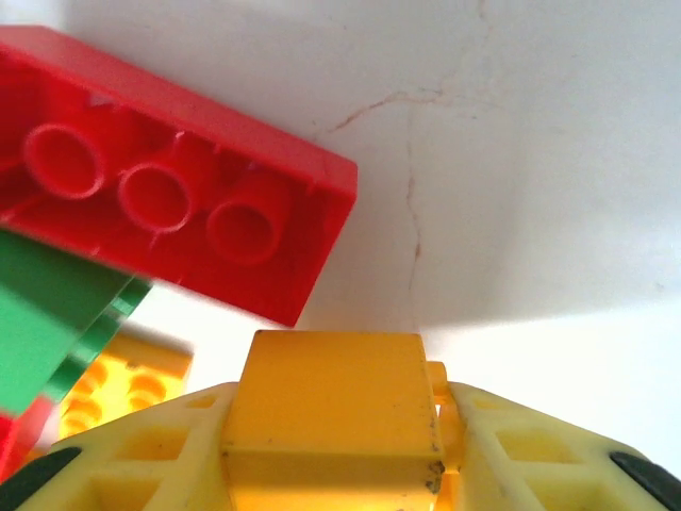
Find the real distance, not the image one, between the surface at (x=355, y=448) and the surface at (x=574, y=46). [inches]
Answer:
3.2 inches
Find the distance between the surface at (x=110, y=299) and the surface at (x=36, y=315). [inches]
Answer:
0.5 inches
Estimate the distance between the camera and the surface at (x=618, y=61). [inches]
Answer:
3.0 inches
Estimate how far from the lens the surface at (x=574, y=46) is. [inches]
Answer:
3.0 inches
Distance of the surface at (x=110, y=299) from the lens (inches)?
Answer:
3.4 inches
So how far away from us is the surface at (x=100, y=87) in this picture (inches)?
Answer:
2.5 inches
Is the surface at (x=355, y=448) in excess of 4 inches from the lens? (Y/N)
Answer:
N
